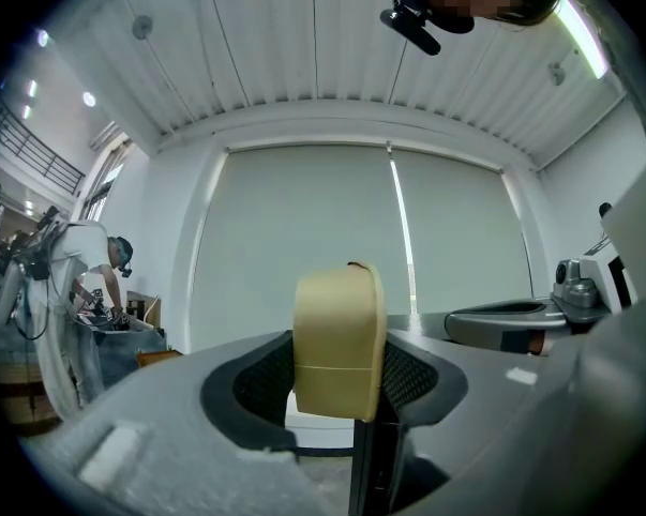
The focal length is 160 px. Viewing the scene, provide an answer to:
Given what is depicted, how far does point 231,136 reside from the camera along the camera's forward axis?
1329 millimetres

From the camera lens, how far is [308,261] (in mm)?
1170

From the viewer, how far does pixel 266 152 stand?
1.422 metres

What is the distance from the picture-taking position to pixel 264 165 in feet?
4.536

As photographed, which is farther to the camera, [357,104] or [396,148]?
[396,148]

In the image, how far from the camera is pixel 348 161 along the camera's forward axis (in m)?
1.362

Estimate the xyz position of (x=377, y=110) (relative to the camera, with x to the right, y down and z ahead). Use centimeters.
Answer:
(50.6, -140.8, 116.3)

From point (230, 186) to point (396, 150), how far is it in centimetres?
168.8

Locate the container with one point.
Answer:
(341, 337)

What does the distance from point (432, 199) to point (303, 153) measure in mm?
1289

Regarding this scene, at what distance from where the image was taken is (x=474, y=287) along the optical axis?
1066mm

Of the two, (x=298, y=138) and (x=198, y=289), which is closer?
(x=198, y=289)

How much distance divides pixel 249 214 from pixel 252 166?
546 mm

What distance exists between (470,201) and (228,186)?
240.9 centimetres

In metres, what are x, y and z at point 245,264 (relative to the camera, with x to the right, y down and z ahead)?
(-0.589, 0.054, 1.177)

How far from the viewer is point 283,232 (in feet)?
4.012

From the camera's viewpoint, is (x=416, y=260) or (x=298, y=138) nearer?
(x=416, y=260)

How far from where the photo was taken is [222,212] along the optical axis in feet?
4.218
